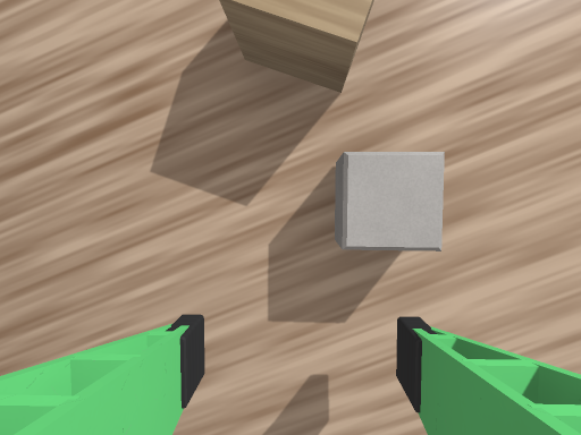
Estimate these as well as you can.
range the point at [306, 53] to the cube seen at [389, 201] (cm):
5.5
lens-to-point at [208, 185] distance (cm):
13.3
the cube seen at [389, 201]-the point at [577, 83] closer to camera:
cube seen at [389, 201]
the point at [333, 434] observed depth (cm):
13.5
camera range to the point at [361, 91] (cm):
12.8
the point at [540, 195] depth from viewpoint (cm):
12.7
